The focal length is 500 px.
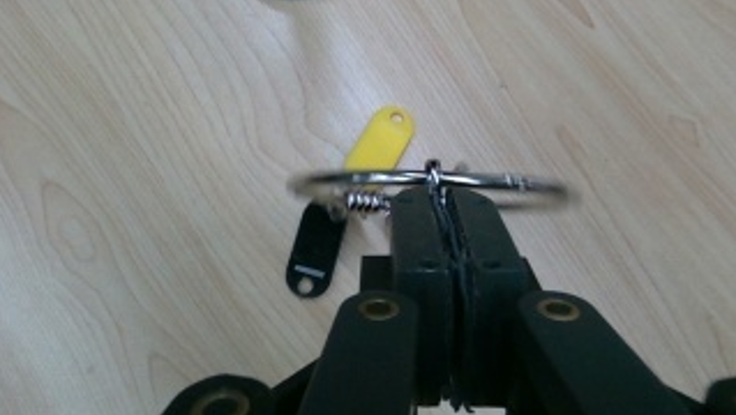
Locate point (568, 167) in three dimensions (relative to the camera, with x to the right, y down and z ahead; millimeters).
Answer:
(102, -20, 249)

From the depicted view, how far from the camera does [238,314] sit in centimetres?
23.2

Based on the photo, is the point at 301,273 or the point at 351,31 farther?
the point at 351,31

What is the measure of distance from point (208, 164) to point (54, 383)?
0.117 metres

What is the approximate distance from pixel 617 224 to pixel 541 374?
0.207 metres

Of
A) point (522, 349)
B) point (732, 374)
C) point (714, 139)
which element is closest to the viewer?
point (522, 349)

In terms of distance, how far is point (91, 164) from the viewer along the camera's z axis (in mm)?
245

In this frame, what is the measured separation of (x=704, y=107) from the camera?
25.6 cm

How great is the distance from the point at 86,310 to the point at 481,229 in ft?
0.680

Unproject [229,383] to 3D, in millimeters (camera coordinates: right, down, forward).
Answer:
(-17, 22, 63)

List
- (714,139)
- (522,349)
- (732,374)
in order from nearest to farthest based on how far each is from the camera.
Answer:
(522,349), (732,374), (714,139)

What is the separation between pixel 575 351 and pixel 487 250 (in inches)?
1.04

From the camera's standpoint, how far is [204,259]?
0.237 m

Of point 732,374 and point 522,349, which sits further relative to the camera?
point 732,374

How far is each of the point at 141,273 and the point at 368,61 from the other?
0.150 m

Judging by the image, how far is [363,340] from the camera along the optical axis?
0.068m

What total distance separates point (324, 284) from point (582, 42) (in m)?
0.187

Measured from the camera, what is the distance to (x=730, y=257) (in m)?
0.241

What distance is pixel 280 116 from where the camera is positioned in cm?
25.2

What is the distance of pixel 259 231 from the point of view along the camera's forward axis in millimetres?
240

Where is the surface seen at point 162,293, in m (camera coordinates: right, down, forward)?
(-0.093, 0.039, 0.233)

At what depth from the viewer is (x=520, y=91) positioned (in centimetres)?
25.6

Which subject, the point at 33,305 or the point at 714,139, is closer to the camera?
the point at 33,305
